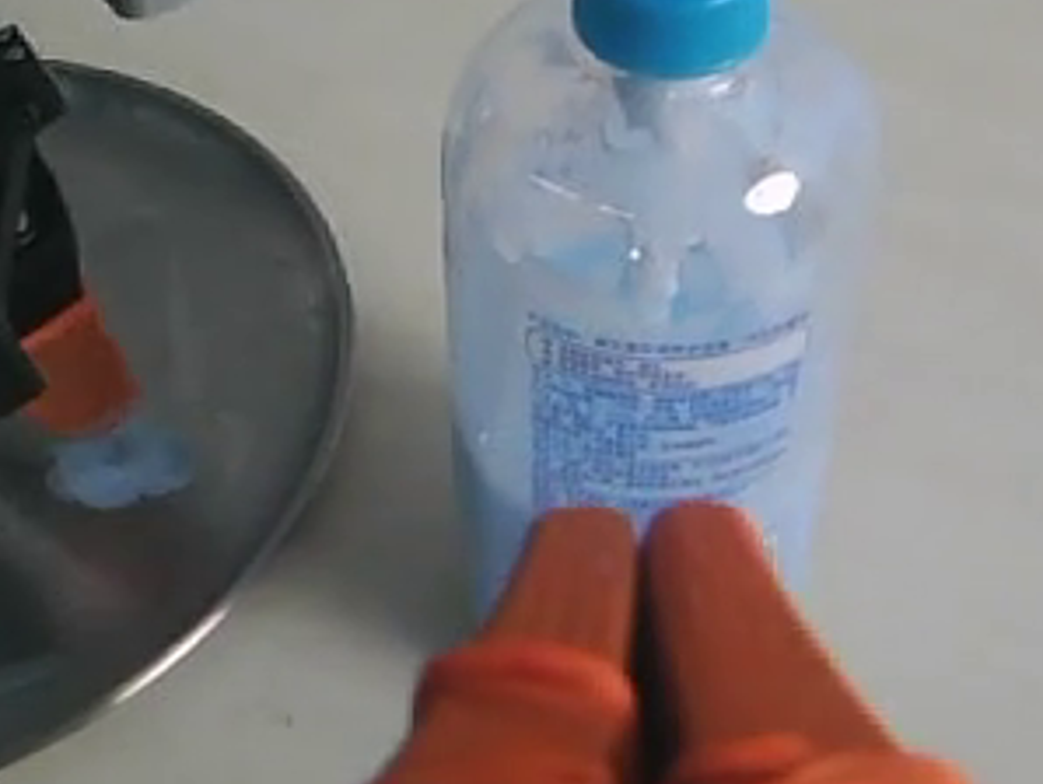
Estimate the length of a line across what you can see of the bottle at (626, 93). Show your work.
True size ~ 8.0 cm
Opposite edges: (453, 100), (866, 84)
Size in pixels = sqrt((866 - 453)**2 + (100 - 84)**2) = 413 px
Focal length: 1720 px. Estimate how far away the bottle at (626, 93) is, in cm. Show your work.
Depth = focal length * true size / size in pixels = 1720 * 8.0 / 413 = 33.3 cm
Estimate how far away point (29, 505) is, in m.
0.468
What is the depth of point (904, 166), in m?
0.575
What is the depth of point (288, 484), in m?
0.467
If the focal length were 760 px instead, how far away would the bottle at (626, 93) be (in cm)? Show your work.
Depth = focal length * true size / size in pixels = 760 * 8.0 / 413 = 14.7 cm
